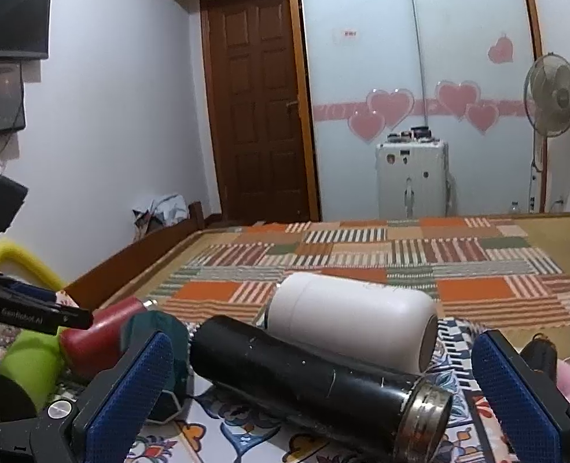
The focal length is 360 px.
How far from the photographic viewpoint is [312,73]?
207.1cm

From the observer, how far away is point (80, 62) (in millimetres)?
1521

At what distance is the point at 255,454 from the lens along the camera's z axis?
224 mm

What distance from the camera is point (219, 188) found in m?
3.078

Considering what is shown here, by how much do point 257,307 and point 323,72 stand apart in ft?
5.571

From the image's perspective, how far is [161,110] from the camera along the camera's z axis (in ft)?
7.713

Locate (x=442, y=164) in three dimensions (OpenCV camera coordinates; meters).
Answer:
(0.784, -0.343, 1.653)

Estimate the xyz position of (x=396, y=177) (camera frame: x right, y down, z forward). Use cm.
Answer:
(57.1, -28.1, 176.9)

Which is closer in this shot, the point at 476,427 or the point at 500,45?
the point at 476,427

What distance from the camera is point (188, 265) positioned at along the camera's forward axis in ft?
3.840

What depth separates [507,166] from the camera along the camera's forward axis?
1.915 meters

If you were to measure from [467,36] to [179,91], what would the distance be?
2121mm

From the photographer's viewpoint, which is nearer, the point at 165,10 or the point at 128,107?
the point at 128,107

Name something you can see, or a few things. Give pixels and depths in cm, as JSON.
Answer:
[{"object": "white cup", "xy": [354, 320], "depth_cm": 26.0}, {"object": "black cup", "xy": [308, 384], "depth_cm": 21.8}]

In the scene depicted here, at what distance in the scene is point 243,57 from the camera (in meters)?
2.686

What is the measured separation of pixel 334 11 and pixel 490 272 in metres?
1.847

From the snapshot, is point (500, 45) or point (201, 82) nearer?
point (500, 45)

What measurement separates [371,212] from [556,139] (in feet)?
4.203
